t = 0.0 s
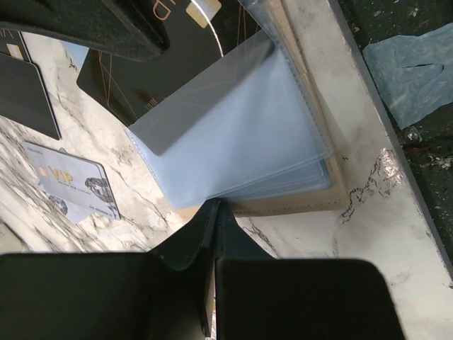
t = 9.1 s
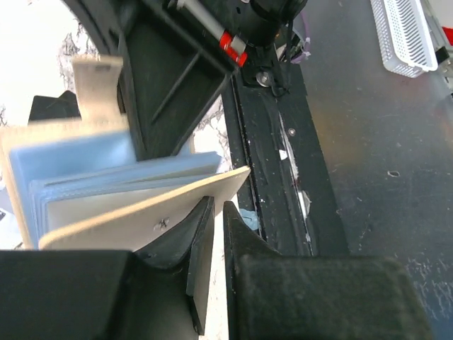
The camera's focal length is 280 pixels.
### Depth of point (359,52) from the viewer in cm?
55.7

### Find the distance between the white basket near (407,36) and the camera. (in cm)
58.3

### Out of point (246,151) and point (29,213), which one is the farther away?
point (246,151)

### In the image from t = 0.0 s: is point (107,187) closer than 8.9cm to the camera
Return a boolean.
False

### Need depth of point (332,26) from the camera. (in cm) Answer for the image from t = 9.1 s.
56.0

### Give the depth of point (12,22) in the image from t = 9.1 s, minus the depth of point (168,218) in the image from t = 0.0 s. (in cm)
16.6

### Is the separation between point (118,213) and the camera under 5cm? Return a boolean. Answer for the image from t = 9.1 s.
False

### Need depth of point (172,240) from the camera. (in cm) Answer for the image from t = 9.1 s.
8.9

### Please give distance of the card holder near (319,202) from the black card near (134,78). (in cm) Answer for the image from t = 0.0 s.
10.2

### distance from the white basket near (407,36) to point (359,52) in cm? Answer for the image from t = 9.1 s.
12.6

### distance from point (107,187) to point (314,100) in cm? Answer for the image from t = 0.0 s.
16.1

